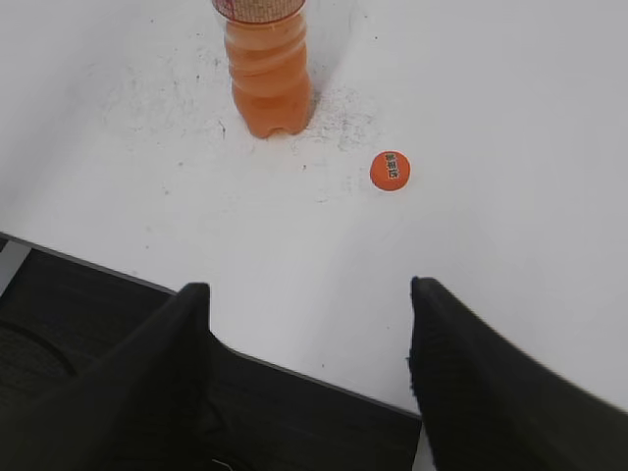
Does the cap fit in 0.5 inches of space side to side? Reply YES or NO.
NO
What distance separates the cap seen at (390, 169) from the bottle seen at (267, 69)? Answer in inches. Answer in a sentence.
The straight-line distance between the cap and the bottle is 4.4 inches.
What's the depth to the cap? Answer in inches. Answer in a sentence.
The camera sees the cap at a depth of 13.8 inches.
